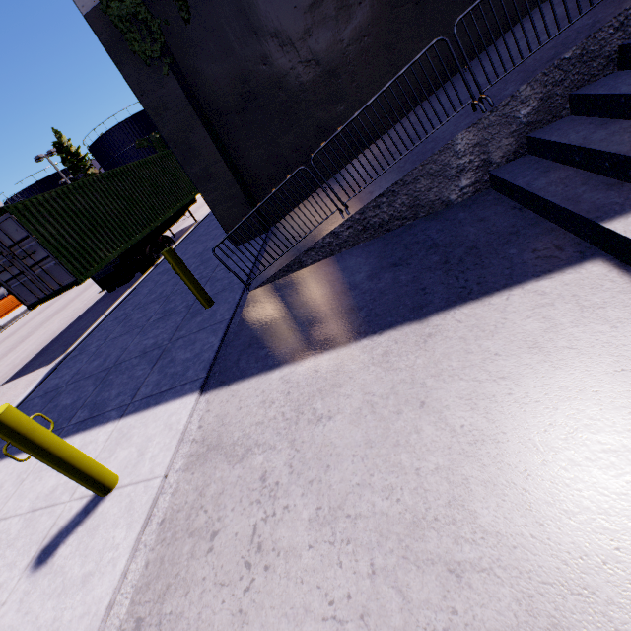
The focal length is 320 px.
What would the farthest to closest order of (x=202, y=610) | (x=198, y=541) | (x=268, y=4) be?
(x=268, y=4), (x=198, y=541), (x=202, y=610)

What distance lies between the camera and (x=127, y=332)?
6.73 m

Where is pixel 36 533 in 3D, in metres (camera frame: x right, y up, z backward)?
(-2.67, -2.10, -3.03)

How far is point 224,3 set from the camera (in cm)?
596

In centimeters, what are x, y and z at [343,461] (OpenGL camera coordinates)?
(20, -103, -222)

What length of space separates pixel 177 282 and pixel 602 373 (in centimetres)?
825

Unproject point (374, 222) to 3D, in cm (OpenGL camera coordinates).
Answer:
(88, 140, -474)

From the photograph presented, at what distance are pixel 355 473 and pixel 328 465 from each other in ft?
0.72

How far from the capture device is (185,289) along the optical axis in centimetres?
730

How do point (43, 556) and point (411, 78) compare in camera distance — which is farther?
point (411, 78)

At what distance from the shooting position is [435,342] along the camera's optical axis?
2.69m

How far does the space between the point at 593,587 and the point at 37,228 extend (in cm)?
1166

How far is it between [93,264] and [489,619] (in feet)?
37.7

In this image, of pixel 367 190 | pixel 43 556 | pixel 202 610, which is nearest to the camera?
pixel 202 610

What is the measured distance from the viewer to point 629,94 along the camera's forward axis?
120 inches

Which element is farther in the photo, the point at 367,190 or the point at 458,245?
the point at 367,190

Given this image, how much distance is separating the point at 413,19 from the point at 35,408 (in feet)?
33.0

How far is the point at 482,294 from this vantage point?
2881 mm

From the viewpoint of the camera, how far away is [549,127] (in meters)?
3.90

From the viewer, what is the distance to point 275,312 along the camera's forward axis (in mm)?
4461

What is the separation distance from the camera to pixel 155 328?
6117 millimetres

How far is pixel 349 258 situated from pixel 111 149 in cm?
5899

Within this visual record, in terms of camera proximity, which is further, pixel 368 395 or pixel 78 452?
pixel 78 452
